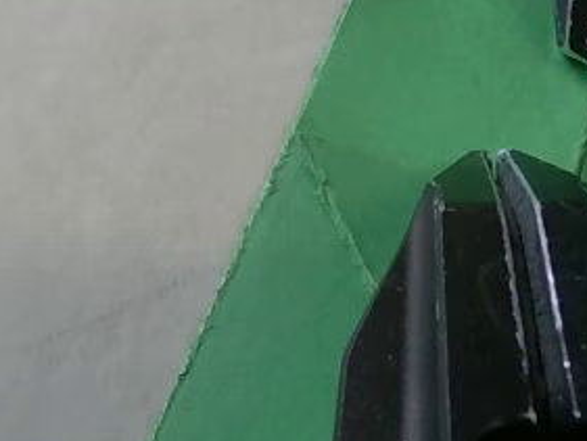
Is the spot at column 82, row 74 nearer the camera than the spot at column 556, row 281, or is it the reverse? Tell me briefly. The spot at column 556, row 281, it seems.
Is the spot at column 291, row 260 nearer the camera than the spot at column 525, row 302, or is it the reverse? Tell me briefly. The spot at column 525, row 302, it seems.
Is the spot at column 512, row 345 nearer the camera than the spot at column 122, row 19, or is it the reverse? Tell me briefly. The spot at column 512, row 345, it seems.
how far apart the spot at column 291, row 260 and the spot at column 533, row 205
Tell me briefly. My estimate is 0.036 metres.
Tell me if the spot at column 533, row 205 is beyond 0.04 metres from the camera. Yes.
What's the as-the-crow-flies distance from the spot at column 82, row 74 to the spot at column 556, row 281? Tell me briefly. Roughly 0.076 metres.
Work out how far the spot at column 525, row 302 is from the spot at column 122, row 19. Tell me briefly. Roughly 0.078 metres in a straight line.
